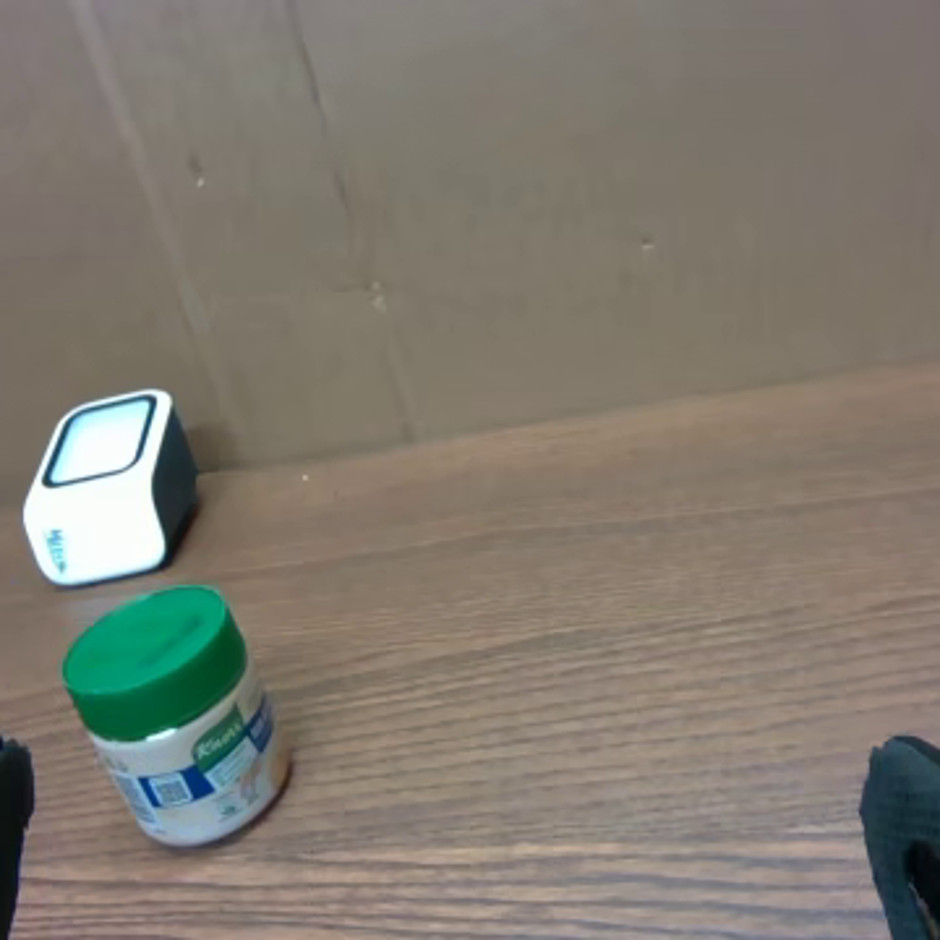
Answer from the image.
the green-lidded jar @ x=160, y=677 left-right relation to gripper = Left.
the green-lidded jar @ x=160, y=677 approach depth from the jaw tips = 0.171m.
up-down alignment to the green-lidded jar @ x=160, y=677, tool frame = 0.123m down.
